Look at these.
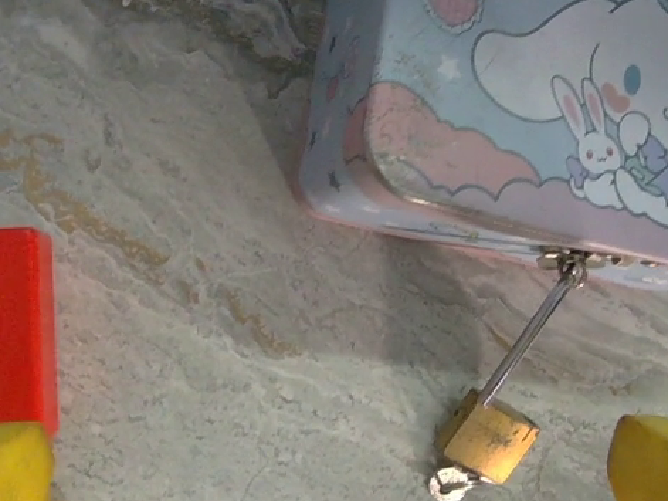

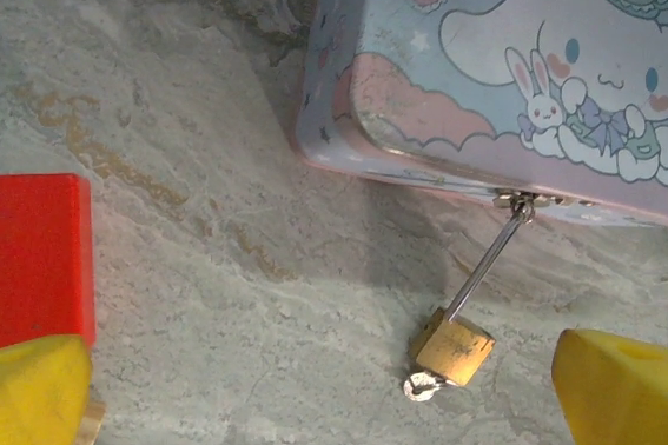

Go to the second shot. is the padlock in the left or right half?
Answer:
right
